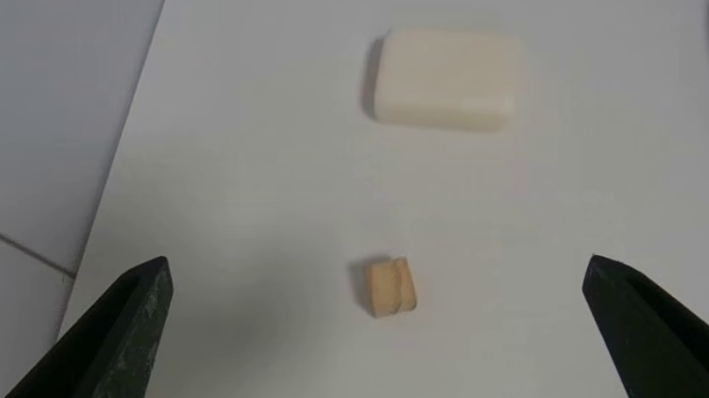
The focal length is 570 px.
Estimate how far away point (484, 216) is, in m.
0.342
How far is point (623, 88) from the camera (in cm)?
35.3
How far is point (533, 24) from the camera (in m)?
0.373
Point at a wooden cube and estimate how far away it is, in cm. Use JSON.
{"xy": [390, 285], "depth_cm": 31.2}
